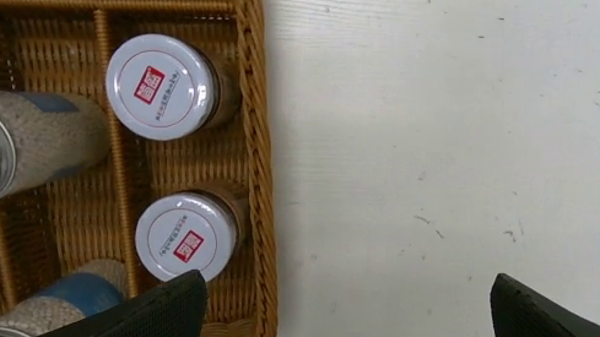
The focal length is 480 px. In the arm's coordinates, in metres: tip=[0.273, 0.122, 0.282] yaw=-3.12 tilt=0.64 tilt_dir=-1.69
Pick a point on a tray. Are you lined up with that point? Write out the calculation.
Tray: pixel (57, 4)
Going straight down, the gripper lands at: (327, 170)
Error right in the picture ~ -0.173 m
Error up in the picture ~ 0.116 m
Picture right, in the arm's axes = (cos(yaw), sin(yaw)) = (cos(-3.12), sin(-3.12)) = (-1.000, -0.022)
Picture up, in the arm's axes = (-sin(yaw), cos(yaw)) = (0.022, -1.000)
Move = error right * picture right + error up * picture up = -0.173 * (-1.000, -0.022) + 0.116 * (0.022, -1.000) = (0.176, -0.112) m
Target = tip + move = (0.273, 0.122) + (0.176, -0.112) = (0.449, 0.010) m
Length of the move = sqrt(0.176**2 + (-0.112)**2) = 0.209 m
Lined up (within 0.02 m)? 0.209 >= 0.02, so no
